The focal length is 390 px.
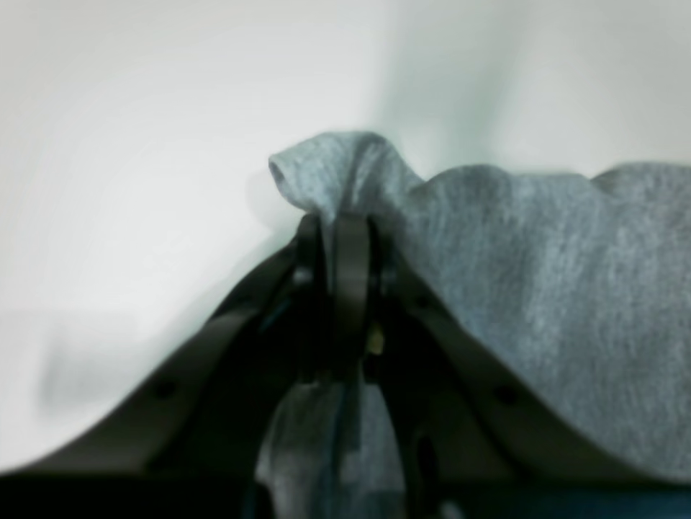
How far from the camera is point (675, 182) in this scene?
6.24 inches

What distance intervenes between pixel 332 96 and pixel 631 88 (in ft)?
0.437

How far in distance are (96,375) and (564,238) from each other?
0.179 m

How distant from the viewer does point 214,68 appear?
145mm

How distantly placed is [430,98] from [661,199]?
0.102 meters

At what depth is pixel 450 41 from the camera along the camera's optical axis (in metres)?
0.158

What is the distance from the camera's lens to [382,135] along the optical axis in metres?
0.153

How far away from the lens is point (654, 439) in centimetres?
14.7

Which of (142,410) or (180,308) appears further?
(180,308)

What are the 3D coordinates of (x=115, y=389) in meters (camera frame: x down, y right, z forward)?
(0.047, -0.084, 0.142)

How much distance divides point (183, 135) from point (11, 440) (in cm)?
12.5

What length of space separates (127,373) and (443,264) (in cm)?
12.1

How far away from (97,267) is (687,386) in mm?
227

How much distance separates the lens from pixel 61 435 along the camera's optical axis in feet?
0.456

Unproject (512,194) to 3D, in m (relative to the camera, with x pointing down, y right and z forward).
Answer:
(-0.024, 0.061, 0.143)

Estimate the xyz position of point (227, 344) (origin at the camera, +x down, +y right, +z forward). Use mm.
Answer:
(16, -22, 73)

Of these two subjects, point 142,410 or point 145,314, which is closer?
point 142,410

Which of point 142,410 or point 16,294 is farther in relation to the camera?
point 16,294

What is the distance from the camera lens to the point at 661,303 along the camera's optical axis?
0.153 meters

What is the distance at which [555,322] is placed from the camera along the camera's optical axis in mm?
146

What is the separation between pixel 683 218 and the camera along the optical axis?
0.156 m
